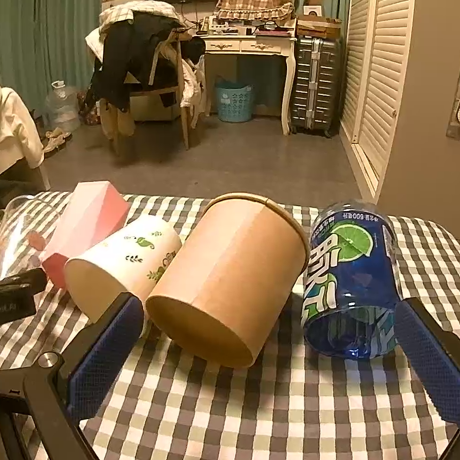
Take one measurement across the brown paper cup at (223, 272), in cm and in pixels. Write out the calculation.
True size ~ 6.9 cm
Edges: (181, 249), (283, 305)
Size in pixels = sqrt((283 - 181)**2 + (305 - 249)**2) = 116 px
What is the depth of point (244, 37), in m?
1.78
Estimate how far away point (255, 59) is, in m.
2.17
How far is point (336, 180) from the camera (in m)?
1.55
